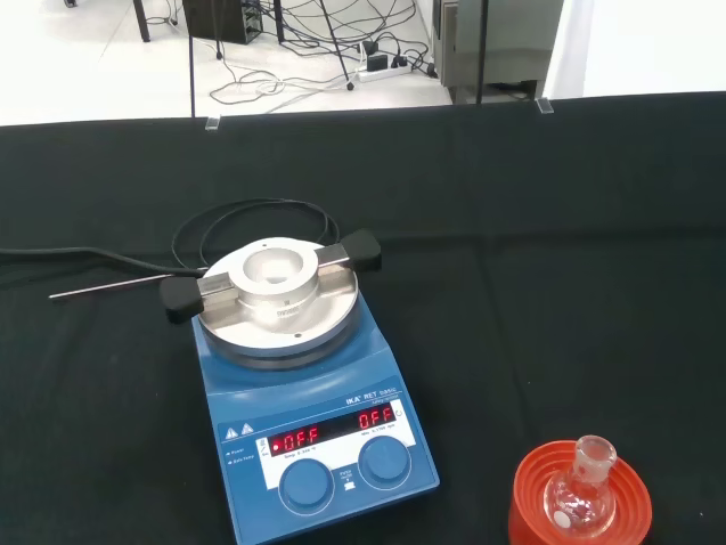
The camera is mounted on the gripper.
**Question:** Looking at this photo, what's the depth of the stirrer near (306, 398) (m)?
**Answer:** 0.564

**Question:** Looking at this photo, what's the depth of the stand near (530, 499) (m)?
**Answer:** 0.500

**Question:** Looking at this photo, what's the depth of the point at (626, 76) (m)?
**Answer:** 1.791

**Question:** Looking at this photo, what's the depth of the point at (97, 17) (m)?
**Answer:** 3.448

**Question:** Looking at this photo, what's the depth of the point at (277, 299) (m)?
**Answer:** 0.574

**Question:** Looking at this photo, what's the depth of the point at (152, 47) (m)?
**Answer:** 3.162

